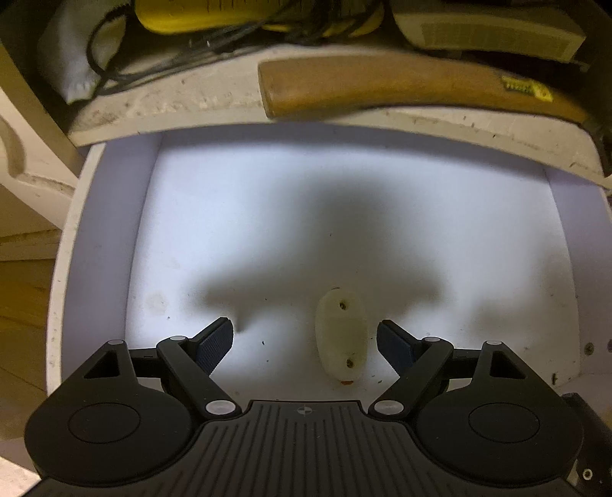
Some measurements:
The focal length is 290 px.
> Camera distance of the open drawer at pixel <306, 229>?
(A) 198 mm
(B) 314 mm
(A)
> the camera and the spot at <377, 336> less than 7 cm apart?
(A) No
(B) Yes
(A)
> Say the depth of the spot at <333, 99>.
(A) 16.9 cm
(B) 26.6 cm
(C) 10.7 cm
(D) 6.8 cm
(C)
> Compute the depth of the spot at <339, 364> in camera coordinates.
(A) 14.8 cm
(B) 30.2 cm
(A)
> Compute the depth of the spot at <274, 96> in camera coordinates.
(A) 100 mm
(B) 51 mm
(A)
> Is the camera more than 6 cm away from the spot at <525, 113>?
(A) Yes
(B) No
(A)
